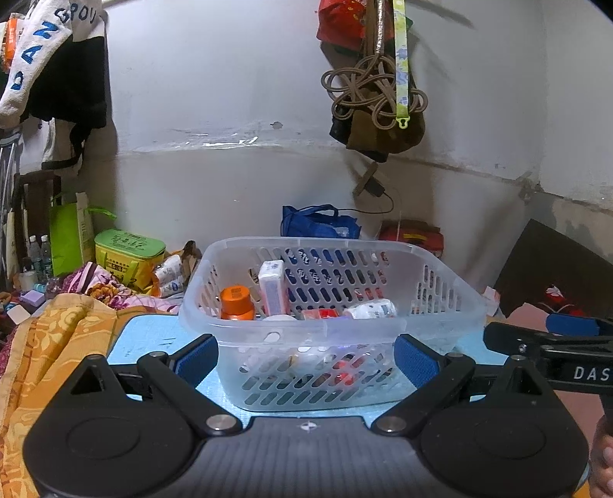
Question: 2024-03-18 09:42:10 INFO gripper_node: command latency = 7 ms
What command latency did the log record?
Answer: The log recorded a command latency of 7 ms.

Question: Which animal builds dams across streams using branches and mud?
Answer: The beaver

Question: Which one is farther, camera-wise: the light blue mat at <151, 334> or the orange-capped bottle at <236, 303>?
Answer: light blue mat

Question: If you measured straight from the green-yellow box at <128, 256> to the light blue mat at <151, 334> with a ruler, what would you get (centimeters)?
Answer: 65.5

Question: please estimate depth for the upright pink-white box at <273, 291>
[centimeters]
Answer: 31.4

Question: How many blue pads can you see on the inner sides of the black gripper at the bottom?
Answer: There are two blue pads.

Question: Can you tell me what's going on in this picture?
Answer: A black gripper is in front of a clear plastic basket holding a few bottles and a box, in a cluttered room with bags and rope hanging by a white wall.

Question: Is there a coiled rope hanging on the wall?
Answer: Yes, there is.

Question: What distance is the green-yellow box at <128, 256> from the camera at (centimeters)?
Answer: 85.4

